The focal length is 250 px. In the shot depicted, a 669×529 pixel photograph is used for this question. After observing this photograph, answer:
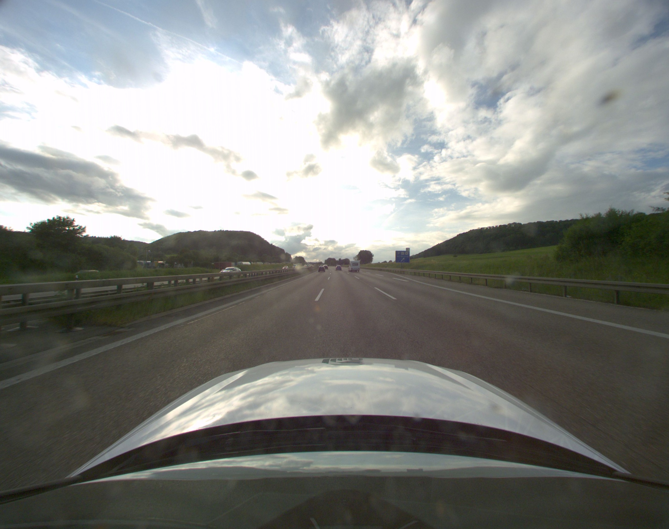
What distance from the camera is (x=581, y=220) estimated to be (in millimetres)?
17841

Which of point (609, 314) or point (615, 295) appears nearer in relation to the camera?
point (609, 314)

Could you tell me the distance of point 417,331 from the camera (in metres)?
5.68

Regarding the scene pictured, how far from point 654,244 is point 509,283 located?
20.3ft

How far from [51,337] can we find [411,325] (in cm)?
821

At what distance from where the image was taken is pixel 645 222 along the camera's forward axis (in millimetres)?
13368

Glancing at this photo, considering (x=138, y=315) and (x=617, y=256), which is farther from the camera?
(x=617, y=256)

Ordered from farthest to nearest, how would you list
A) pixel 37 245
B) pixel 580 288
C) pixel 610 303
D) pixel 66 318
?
1. pixel 37 245
2. pixel 580 288
3. pixel 610 303
4. pixel 66 318

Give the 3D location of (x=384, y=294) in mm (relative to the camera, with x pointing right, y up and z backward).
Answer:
(2297, -1576, -12738)

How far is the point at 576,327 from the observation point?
18.8ft

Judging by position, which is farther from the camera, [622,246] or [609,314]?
[622,246]

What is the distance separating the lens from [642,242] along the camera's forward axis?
1249 cm

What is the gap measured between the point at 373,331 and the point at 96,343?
589 cm

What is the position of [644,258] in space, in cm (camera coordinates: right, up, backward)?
(1573, 23, -1291)

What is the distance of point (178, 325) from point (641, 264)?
2064 centimetres

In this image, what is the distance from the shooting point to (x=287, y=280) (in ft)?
91.2

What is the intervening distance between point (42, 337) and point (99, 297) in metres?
1.78

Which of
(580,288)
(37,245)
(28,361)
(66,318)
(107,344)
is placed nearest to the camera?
(28,361)

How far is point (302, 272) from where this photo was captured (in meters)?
47.4

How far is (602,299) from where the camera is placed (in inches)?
377

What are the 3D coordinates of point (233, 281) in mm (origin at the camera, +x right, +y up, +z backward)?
(-6327, -1070, -15044)

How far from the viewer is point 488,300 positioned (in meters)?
9.83

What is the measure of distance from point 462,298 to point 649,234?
10.4 m
